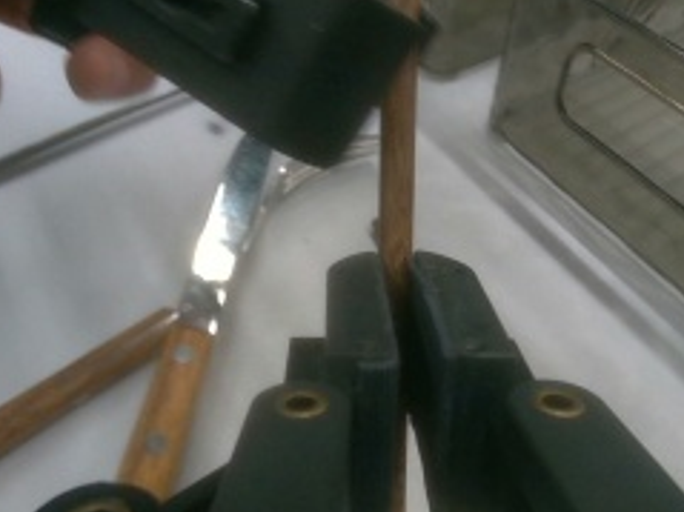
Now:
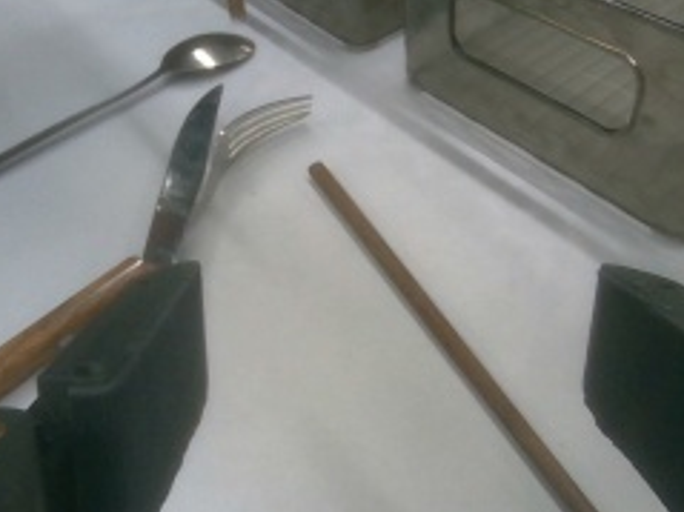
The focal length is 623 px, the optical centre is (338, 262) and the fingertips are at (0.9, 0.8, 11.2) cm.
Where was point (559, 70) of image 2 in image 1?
[681, 157]
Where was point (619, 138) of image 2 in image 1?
out of view
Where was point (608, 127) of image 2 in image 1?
out of view
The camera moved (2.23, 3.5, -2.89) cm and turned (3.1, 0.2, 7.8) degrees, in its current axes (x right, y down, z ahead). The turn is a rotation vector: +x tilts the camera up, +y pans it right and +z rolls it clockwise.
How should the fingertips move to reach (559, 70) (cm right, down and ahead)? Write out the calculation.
Same point in image 1: (681, 157)
Lens distortion: small
Corrected for the turn = (681, 157) rotated by (-3.1, -0.2, -7.8) degrees = (660, 147)
Disparity in x = 660 - 559 = 101 px
Pixels from centre = 660 - 338 = 322 px
Depth = (focal length × move right - pixels from centre × move ahead) / disparity = (623 × 2.23 - 322 × (-2.89)) / 101 = (1389.29 - (-930.58)) / 101 = 2319.87 / 101 = 23.0 cm
Right of the camera = (x - centre x) × depth / focal length = (559 - 338) × 23.0 / 623 = 8.2 cm
Down from the camera = (y - centre y) × depth / focal length = (70 - 262) × 23.0 / 623 = -7.1 cm
From the fingertips = (right, down, depth) - fingertips = (8.2, -7.1, 23.0) - (0.9, 0.8, 11.2) = (7.3, -7.9, 11.8) cm
If I closed now, would that point be between the fingertips? no
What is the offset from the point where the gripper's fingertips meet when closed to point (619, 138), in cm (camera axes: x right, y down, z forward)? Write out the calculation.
Same point in image 1: out of view, so can't triangulate
Depth ≈ 21.2 cm
Right of the camera = (x - centre x) × depth / focal length = (619 - 338) × 21.2 / 623 = 9.6 cm
Down from the camera = (y - centre y) × depth / focal length = (138 - 262) × 21.2 / 623 = -4.2 cm
From the fingertips = (right, down, depth) - fingertips = (9.6, -4.2, 21.2) - (0.9, 0.8, 11.2) = (8.7, -5.0, 10.0) cm
If I closed now, would that point be between the fingertips? no
